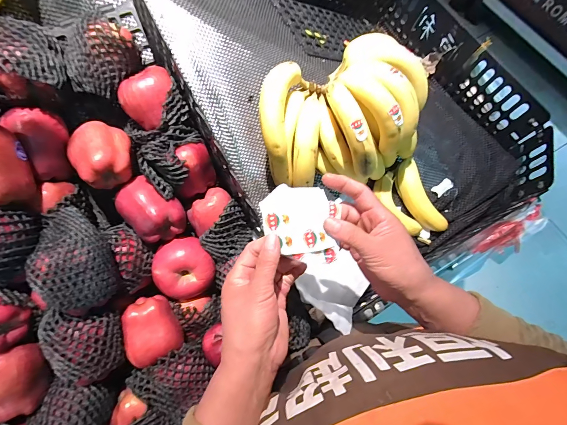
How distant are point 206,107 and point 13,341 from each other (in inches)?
16.55

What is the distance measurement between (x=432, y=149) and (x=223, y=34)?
505 millimetres

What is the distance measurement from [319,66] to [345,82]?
13.1cm

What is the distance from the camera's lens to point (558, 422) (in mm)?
173

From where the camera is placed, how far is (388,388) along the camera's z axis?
0.658ft

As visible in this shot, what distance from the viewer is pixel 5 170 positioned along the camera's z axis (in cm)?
35.8

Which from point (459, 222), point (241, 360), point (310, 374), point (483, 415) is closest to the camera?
point (483, 415)

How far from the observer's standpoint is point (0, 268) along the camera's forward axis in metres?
0.36

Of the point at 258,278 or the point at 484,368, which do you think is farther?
the point at 258,278

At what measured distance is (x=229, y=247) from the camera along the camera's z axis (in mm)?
472

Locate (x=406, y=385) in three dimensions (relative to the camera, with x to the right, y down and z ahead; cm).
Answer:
(8.0, 11.2, 20.0)

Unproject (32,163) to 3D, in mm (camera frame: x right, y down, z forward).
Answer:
(-332, -65, 408)

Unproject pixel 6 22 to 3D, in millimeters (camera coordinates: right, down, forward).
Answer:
(-341, -233, 378)

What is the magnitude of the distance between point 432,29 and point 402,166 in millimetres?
469

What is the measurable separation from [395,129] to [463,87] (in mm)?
547

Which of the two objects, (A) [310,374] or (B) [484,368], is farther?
(A) [310,374]

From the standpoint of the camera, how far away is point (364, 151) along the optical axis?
1.544 feet

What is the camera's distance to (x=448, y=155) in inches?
28.74

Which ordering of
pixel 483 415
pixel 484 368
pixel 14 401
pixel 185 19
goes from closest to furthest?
pixel 483 415, pixel 484 368, pixel 14 401, pixel 185 19

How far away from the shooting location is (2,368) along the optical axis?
1.217 ft

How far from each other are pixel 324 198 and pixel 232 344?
6.90 inches

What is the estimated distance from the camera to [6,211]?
37.1 cm
